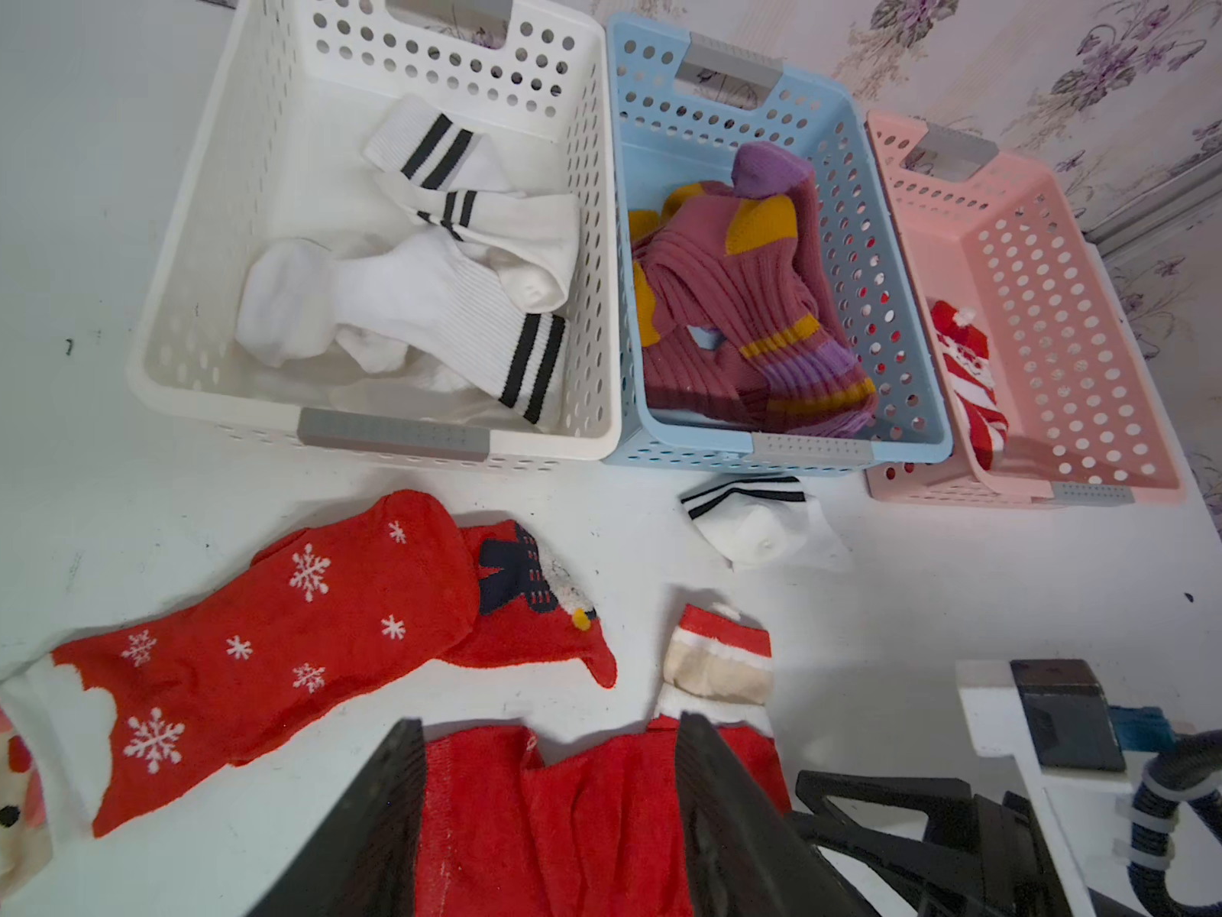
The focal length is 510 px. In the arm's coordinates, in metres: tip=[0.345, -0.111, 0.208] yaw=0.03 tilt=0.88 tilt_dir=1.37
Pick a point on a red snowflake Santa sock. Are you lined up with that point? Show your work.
Red snowflake Santa sock: pixel (244, 659)
Spot straight below the gripper: (456, 694)
Error right in the picture ≈ -0.101 m
Error up in the picture ≈ 0.016 m
Picture right, in the arm's axes = (cos(yaw), sin(yaw)) = (cos(0.03), sin(0.03)) = (1.000, 0.030)
Picture up, in the arm's axes = (-sin(yaw), cos(yaw)) = (-0.030, 1.000)
Move = error right × picture right + error up × picture up = -0.101 × (1.000, 0.030) + 0.016 × (-0.030, 1.000) = (-0.101, 0.013) m
Target = tip + move = (0.345, -0.111) + (-0.101, 0.013) = (0.244, -0.098) m
Distance to move = √((-0.101)² + 0.013²) = 0.102 m
Lined up (within 0.02 m)? 0.102 ≥ 0.02, so no
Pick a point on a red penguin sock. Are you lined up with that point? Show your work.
Red penguin sock: pixel (527, 605)
Spot straight below the gripper: (456, 694)
Error right in the picture ≈ 0.030 m
Error up in the picture ≈ 0.040 m
Picture right, in the arm's axes = (cos(yaw), sin(yaw)) = (cos(0.03), sin(0.03)) = (1.000, 0.030)
Picture up, in the arm's axes = (-sin(yaw), cos(yaw)) = (-0.030, 1.000)
Move = error right × picture right + error up × picture up = 0.030 × (1.000, 0.030) + 0.040 × (-0.030, 1.000) = (0.029, 0.041) m
Target = tip + move = (0.345, -0.111) + (0.029, 0.041) = (0.374, -0.070) m
Distance to move = √(0.029² + 0.041²) = 0.050 m
Lined up (within 0.02 m)? 0.050 ≥ 0.02, so no
